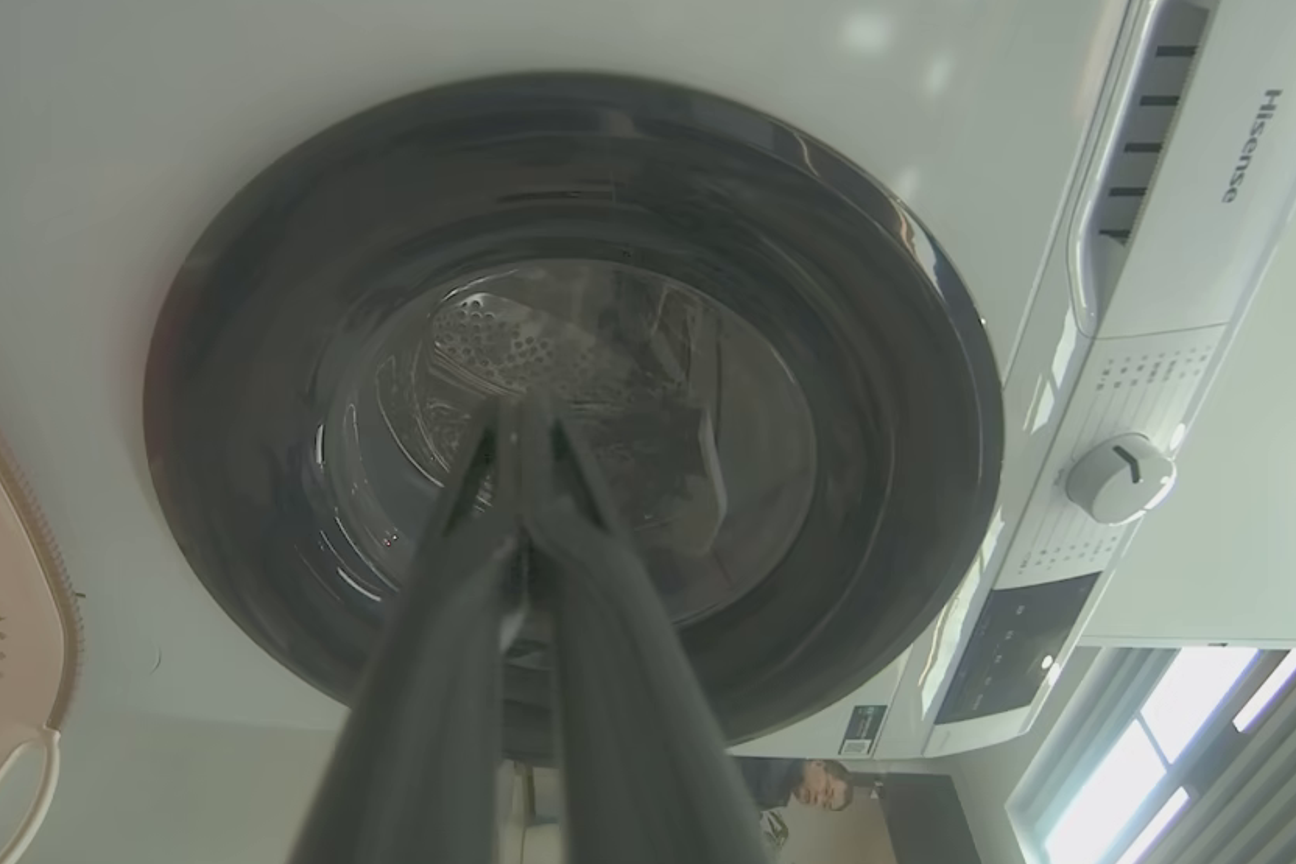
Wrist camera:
What depth does the camera see the control dial seen at [1119, 478] at?
1) 98.4 cm
2) 20.7 cm
3) 9.5 cm
4) 45.2 cm
4
I'm wondering whether the control dial seen at [1119, 478] is less wide than 2 cm.
1) Yes
2) No
2
